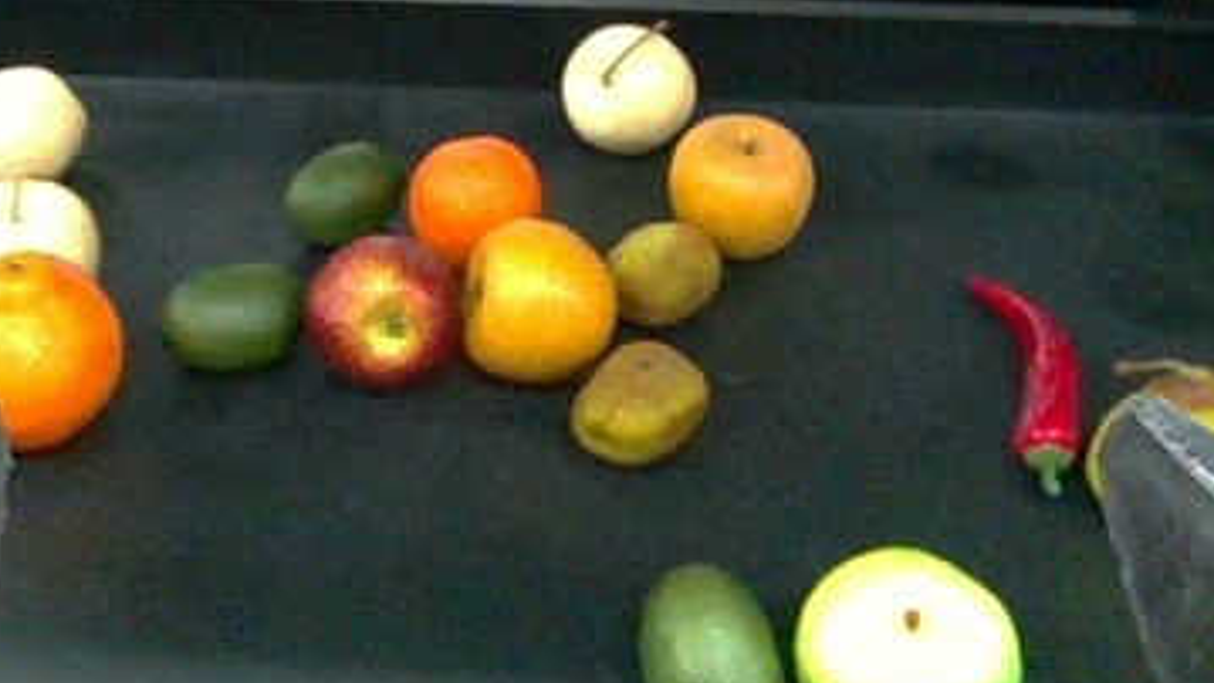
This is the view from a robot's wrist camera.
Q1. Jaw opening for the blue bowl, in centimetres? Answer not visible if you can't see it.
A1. not visible

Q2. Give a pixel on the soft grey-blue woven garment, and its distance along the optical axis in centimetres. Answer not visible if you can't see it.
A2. not visible

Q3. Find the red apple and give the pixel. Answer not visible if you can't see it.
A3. (383, 305)

